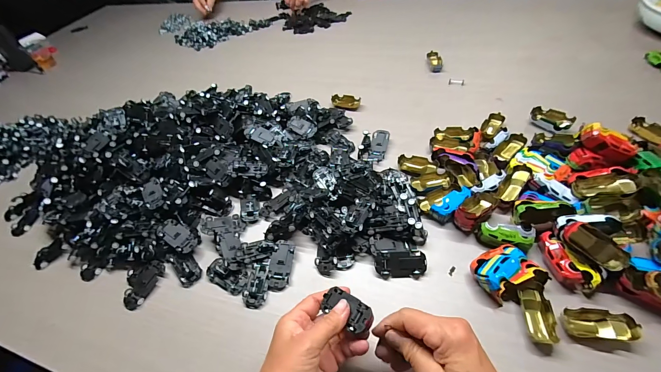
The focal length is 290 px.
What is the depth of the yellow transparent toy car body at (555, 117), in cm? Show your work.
Edge pixels: (530, 112), (574, 122)
Actual size ≈ 8.0 cm
Size in the image = √((574 − 530)² + (122 − 112)²) = 45 px
Depth = focal length × actual size ÷ size in the image = 290 × 8.0 ÷ 45 = 51.6 cm
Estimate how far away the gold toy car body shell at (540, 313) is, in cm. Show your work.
Edge pixels: (532, 289), (547, 344)
Actual size ≈ 6.4 cm
Size in the image = √((547 − 532)² + (344 − 289)²) = 57 px
Depth = focal length × actual size ÷ size in the image = 290 × 6.4 ÷ 57 = 32.6 cm
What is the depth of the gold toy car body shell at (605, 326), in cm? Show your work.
Edge pixels: (560, 321), (641, 327)
Actual size ≈ 8.6 cm
Size in the image = √((641 − 560)² + (327 − 321)²) = 81 px
Depth = focal length × actual size ÷ size in the image = 290 × 8.6 ÷ 81 = 30.8 cm
